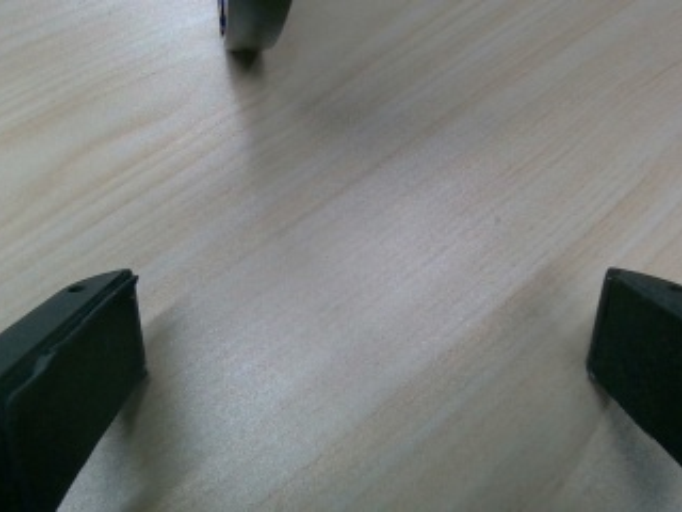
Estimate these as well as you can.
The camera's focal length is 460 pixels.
Answer this for the image: the spot at (x=501, y=242) closer to the camera than the spot at (x=442, y=449)?
(1) No
(2) Yes
(1) No
Depth-wise, the spot at (x=152, y=389) or the spot at (x=427, y=84): which comes first?
(1) the spot at (x=152, y=389)
(2) the spot at (x=427, y=84)
(1) the spot at (x=152, y=389)
Under 20 centimeters from the camera, the spot at (x=380, y=293)?
(1) No
(2) Yes
(2) Yes
Find the depth of the spot at (x=231, y=370).
(1) 29.2 centimeters
(2) 16.7 centimeters
(3) 9.5 centimeters
(3) 9.5 centimeters
How distant is the spot at (x=427, y=84) from the spot at (x=82, y=116)?
(1) 23.0 centimeters
(2) 15.0 centimeters
(3) 6.4 centimeters
(4) 9.8 centimeters
(4) 9.8 centimeters
Next, the distance between the spot at (x=501, y=242) and the spot at (x=442, y=449).
(1) 20.1 centimeters
(2) 5.0 centimeters
(3) 7.9 centimeters
(4) 12.6 centimeters
(2) 5.0 centimeters
Could you check if the spot at (x=82, y=116) is closer to the camera than 20 centimeters?
(1) Yes
(2) No
(1) Yes
